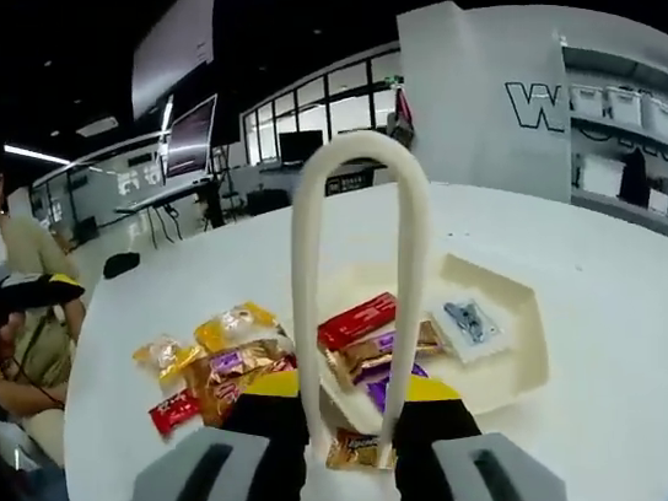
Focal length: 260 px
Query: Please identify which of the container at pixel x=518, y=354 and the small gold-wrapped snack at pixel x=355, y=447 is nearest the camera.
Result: The small gold-wrapped snack is closer to the camera.
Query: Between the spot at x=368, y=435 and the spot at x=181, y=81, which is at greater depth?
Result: The spot at x=181, y=81 lies farther out.
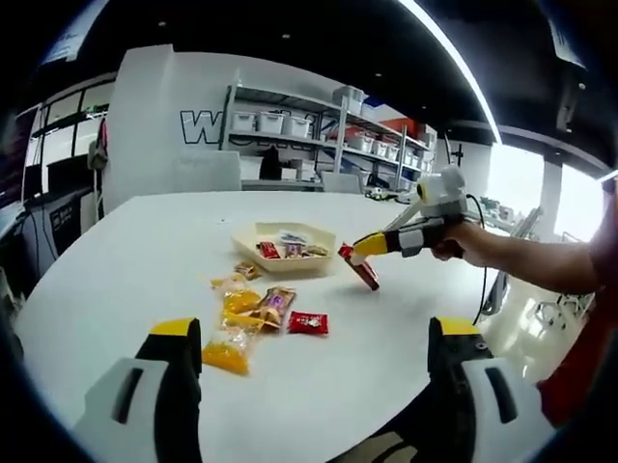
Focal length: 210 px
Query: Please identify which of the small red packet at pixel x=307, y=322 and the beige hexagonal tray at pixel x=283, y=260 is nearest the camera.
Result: The small red packet is closer to the camera.
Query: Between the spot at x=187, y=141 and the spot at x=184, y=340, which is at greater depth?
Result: The spot at x=187, y=141 lies farther out.
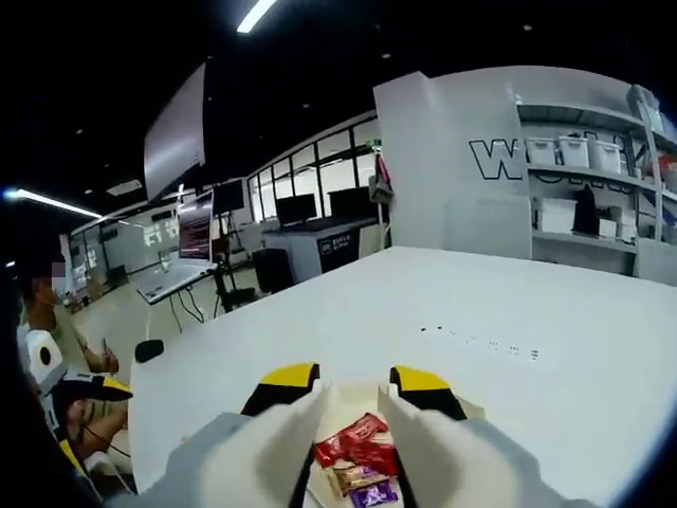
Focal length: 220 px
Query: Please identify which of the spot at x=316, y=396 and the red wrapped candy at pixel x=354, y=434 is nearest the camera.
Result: The spot at x=316, y=396 is closer to the camera.
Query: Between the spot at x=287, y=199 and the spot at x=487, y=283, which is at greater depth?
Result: The spot at x=287, y=199 lies farther out.
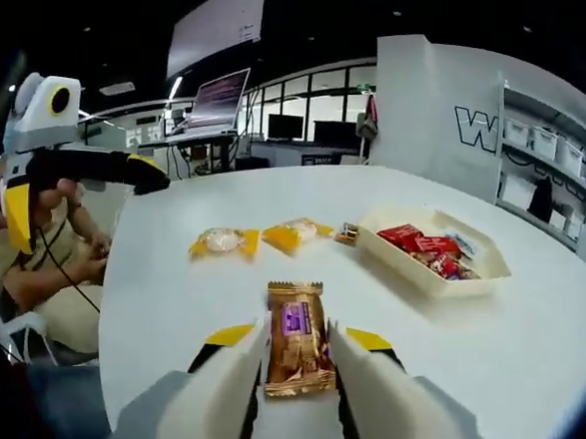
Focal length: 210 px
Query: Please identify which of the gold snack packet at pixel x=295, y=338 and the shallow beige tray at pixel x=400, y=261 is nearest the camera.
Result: The gold snack packet is closer to the camera.
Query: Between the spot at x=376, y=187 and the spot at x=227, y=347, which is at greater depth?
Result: The spot at x=376, y=187 lies farther out.
